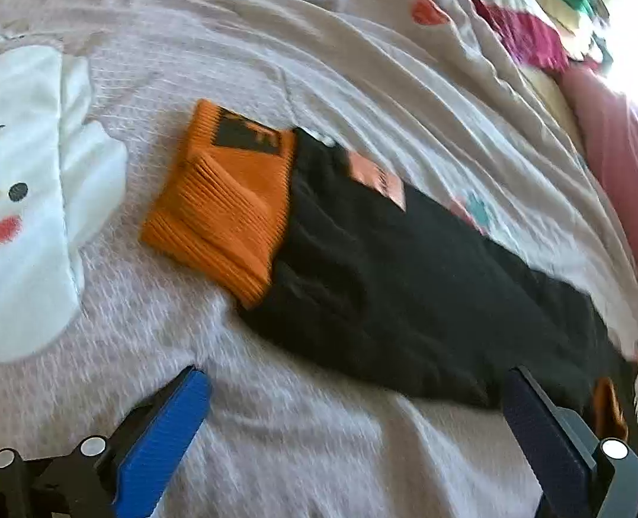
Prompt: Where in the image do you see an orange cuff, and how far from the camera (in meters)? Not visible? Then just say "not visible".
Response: (223, 209), 0.124 m

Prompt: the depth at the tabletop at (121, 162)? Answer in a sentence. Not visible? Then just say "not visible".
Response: not visible

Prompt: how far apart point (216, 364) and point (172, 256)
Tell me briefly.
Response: Estimated: 0.039 m.

